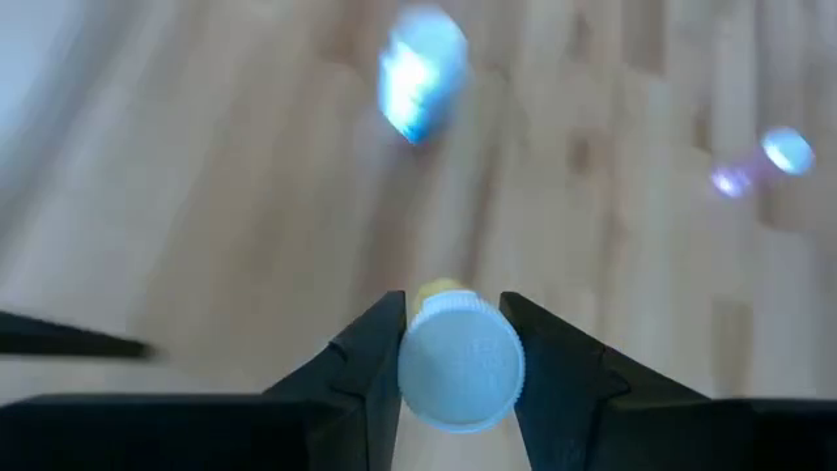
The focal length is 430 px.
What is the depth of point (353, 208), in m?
0.311
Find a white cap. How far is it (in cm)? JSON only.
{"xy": [461, 363], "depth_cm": 8.0}
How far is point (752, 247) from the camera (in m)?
0.337
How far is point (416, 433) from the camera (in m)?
0.275
